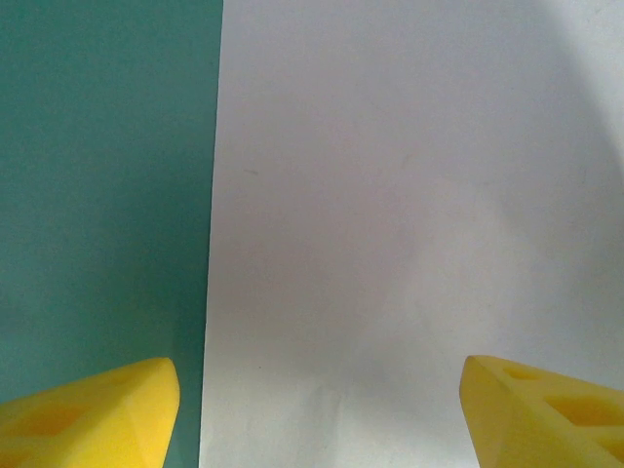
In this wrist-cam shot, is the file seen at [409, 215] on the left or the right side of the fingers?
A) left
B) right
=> B
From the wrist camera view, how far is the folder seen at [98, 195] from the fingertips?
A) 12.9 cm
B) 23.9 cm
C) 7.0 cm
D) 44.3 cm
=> C
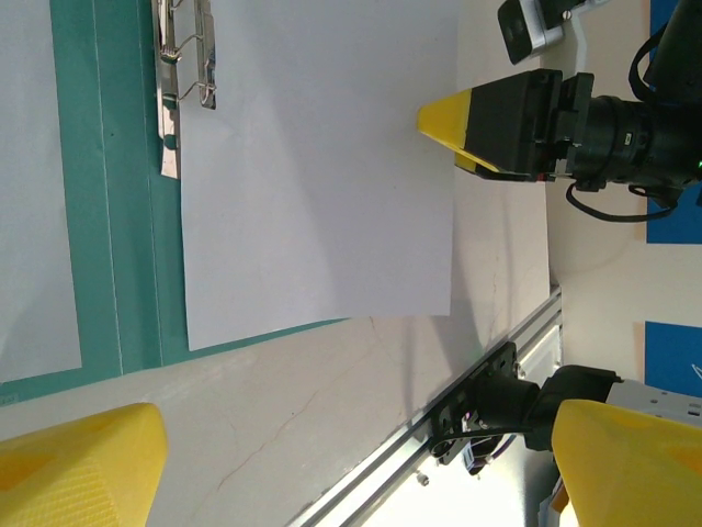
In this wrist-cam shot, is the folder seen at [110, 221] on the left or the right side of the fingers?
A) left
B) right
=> A
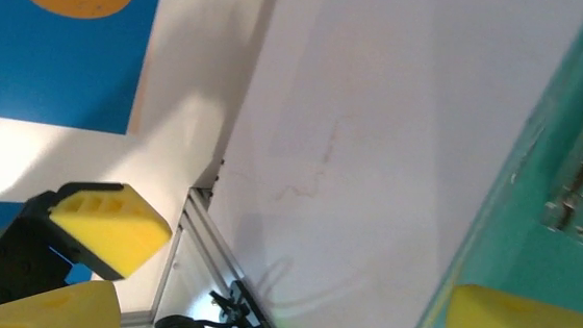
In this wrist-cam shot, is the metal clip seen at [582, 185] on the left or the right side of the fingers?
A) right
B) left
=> A
